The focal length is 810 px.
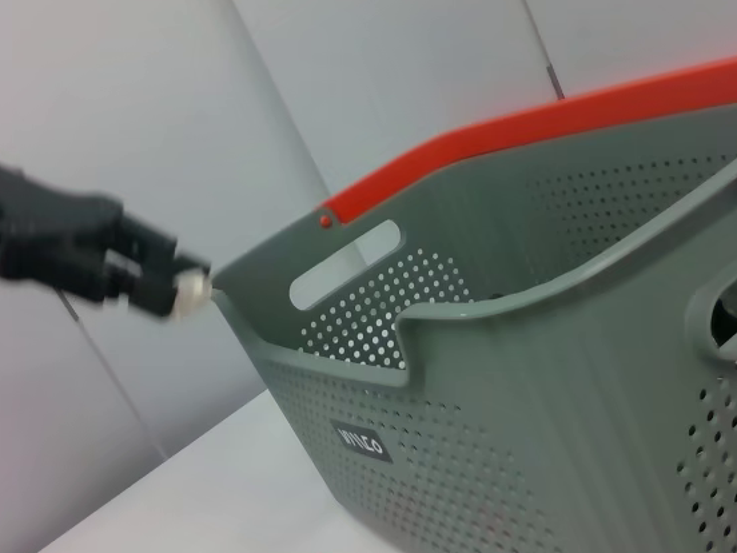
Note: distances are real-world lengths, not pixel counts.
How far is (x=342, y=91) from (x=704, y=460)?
0.509m

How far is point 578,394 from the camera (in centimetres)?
29.0

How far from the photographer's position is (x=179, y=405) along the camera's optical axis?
2.842ft

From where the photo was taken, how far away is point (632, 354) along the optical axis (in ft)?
0.947

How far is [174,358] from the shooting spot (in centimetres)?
85.8

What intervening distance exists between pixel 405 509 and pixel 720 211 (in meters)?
0.239

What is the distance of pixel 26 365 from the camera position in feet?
2.609

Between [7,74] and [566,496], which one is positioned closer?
[566,496]

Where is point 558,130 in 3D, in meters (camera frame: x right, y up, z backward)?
(0.124, 0.095, -0.530)

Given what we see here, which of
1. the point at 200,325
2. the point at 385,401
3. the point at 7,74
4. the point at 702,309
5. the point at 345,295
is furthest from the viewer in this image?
the point at 200,325

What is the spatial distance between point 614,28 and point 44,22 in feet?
1.768

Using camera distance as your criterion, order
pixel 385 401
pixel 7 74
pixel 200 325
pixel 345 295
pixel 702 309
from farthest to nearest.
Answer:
1. pixel 200 325
2. pixel 7 74
3. pixel 345 295
4. pixel 385 401
5. pixel 702 309

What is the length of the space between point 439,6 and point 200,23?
327 mm

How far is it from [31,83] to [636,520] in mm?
678

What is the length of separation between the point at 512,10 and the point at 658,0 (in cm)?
11.2

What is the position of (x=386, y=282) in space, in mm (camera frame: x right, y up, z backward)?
(14, -5, -612)

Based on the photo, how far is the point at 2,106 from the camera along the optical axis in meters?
0.759

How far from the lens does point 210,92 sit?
83.0cm

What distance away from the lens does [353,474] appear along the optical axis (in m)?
0.490

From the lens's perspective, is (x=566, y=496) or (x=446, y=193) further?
(x=446, y=193)

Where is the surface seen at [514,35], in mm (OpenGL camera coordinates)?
(97, 160, -540)

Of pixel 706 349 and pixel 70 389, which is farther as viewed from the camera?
pixel 70 389

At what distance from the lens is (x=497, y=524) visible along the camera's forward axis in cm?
36.4
